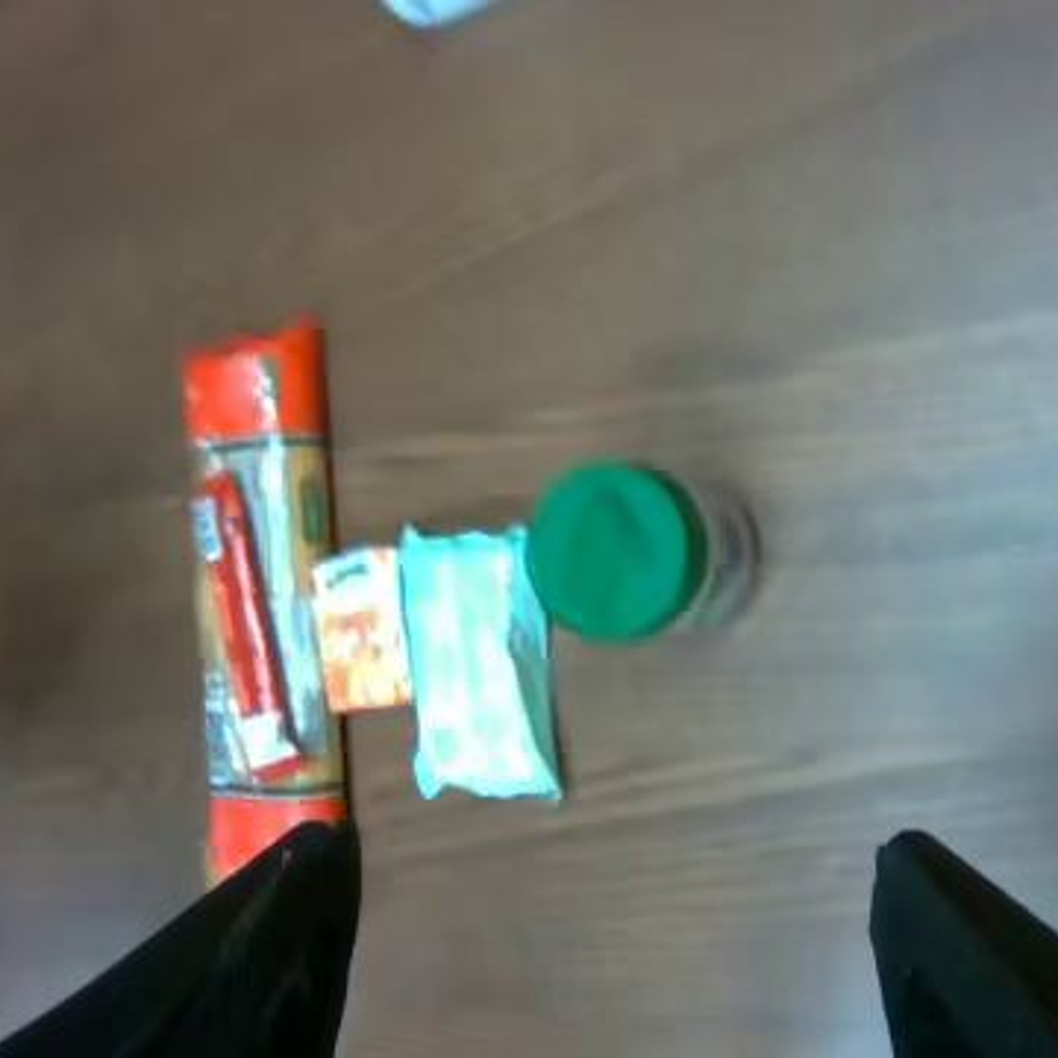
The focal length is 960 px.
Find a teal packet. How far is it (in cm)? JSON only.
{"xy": [474, 612], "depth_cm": 43.9}
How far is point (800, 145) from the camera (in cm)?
40.7
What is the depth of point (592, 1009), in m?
0.435
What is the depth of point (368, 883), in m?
0.493
